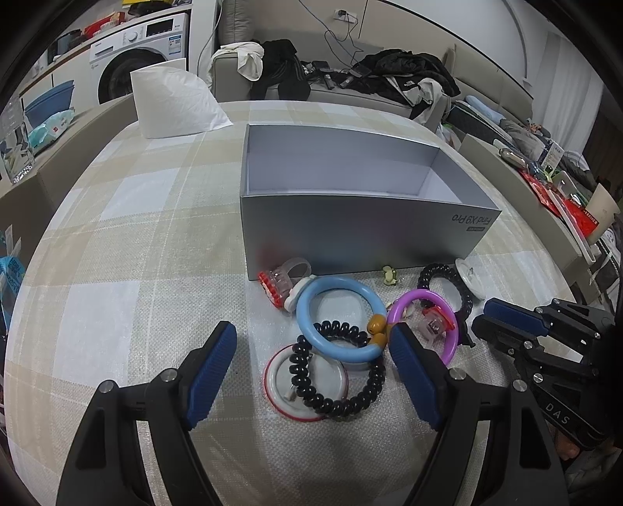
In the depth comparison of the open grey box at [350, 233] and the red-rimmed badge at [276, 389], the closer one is the red-rimmed badge.
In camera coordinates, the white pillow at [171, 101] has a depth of 0.232 metres.
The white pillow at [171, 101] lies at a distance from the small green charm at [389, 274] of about 0.348 metres.
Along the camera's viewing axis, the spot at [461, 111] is 1.425 metres out.
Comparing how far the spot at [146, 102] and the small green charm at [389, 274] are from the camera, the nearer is the small green charm at [389, 274].
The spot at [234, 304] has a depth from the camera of 0.134 metres.
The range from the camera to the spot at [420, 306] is 0.144 metres.
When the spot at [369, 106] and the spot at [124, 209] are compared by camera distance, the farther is the spot at [369, 106].
